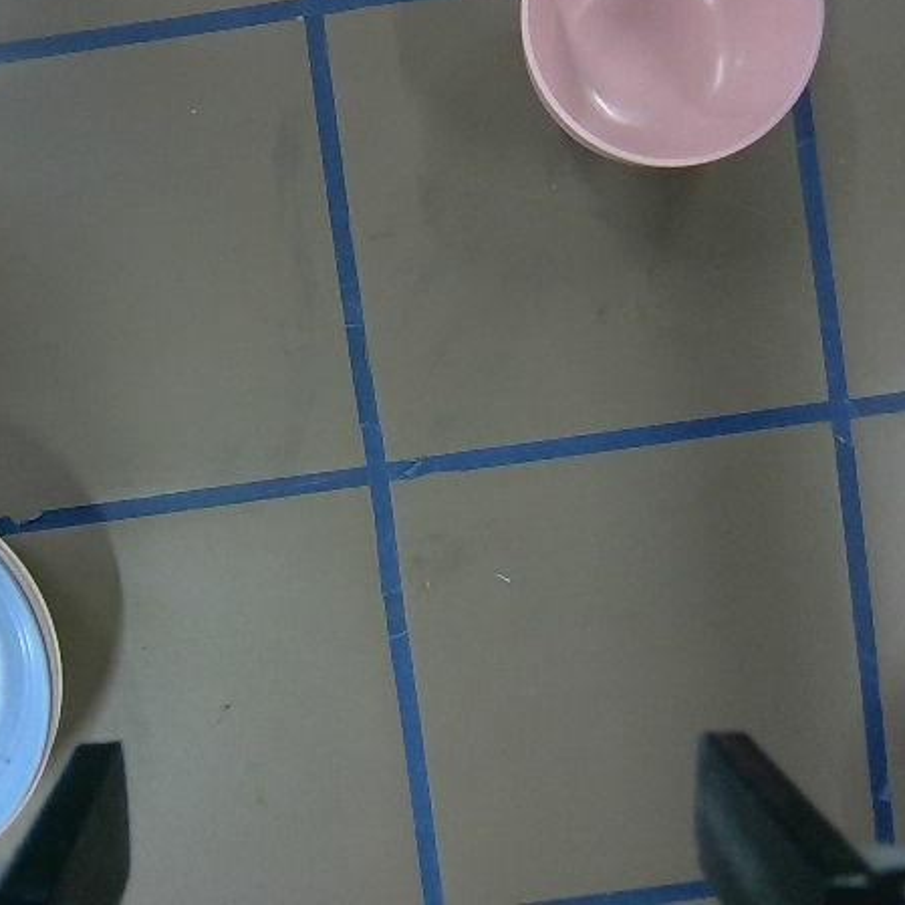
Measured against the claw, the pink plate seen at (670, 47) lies right.
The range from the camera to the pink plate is 46.4 cm.
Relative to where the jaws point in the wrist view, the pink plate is 20.8 cm up.
